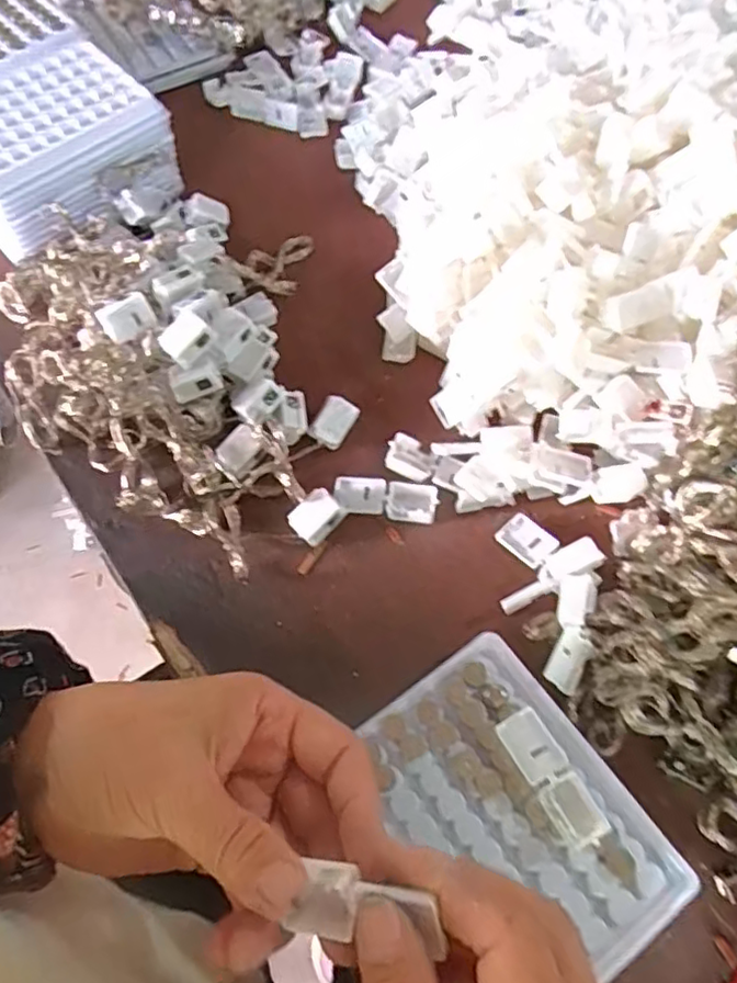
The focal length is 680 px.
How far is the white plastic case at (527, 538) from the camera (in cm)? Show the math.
Endpoints: (504, 523), (548, 558)
Actual size ≈ 3.0 cm
Size in the image = √((548 − 504)² + (558 − 523)²) = 56 px
Distance from the camera = focal length × actual size / size in the image = 680 × 3.0 / 56 = 36.4 cm
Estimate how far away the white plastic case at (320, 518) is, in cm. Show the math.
Endpoints: (296, 535), (335, 499)
Actual size ≈ 2.9 cm
Size in the image = √((335 − 296)² + (535 − 499)²) = 53 px
Distance from the camera = focal length × actual size / size in the image = 680 × 2.9 / 53 = 37.2 cm
